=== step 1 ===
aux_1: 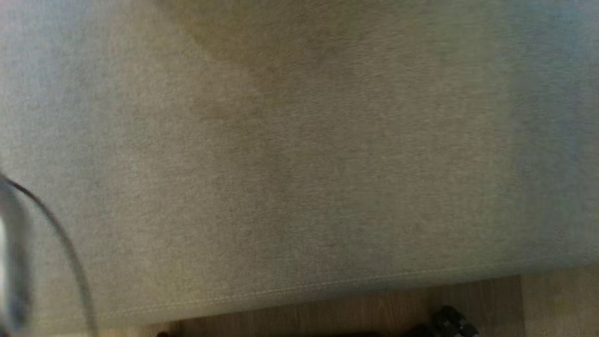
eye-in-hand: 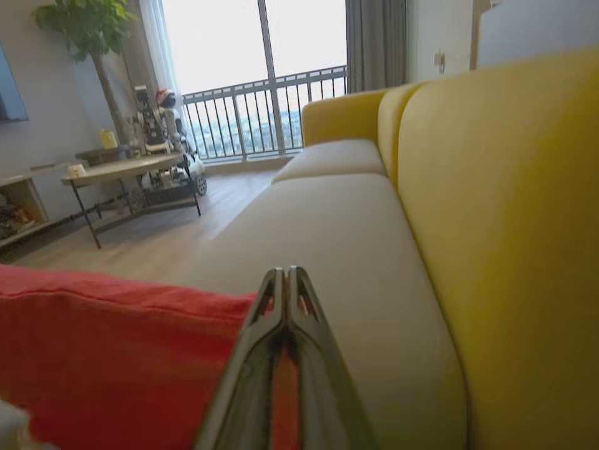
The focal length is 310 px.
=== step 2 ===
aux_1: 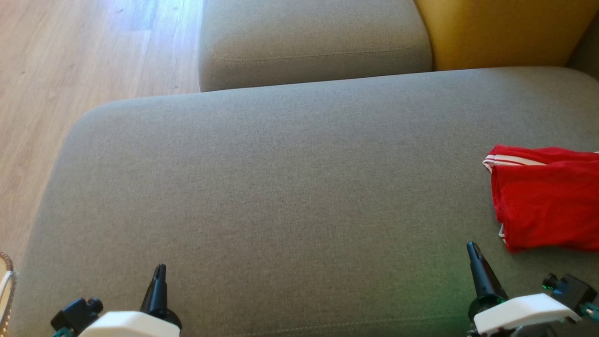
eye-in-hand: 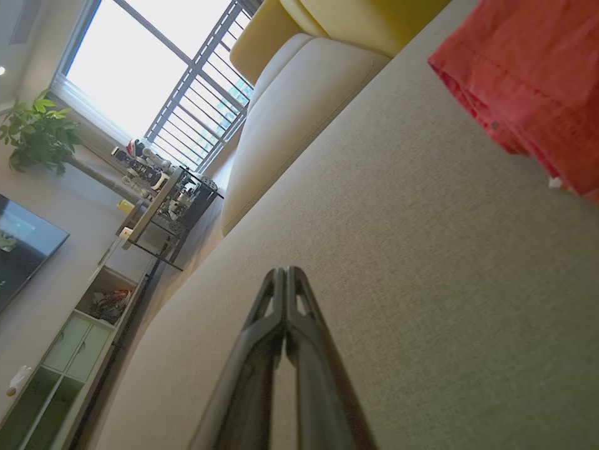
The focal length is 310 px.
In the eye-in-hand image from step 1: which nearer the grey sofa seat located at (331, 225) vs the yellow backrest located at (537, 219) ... the yellow backrest
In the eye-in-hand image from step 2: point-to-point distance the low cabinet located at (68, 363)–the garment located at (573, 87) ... 257cm
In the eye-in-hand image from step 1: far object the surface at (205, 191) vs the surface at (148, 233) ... the surface at (205, 191)
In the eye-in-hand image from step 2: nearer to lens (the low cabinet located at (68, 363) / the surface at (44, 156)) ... the low cabinet located at (68, 363)
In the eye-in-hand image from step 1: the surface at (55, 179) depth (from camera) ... 213cm
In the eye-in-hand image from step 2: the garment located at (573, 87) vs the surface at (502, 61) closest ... the garment located at (573, 87)
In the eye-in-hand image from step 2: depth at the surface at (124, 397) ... 49cm
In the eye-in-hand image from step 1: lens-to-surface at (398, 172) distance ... 130cm
